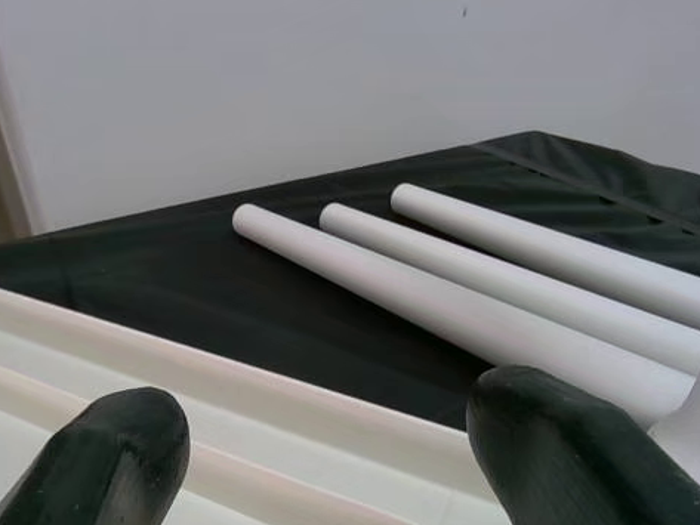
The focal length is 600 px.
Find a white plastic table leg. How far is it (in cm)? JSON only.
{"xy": [499, 332], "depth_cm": 31.5}
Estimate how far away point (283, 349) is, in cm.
37.0
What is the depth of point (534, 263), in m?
0.407
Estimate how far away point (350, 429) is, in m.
0.275
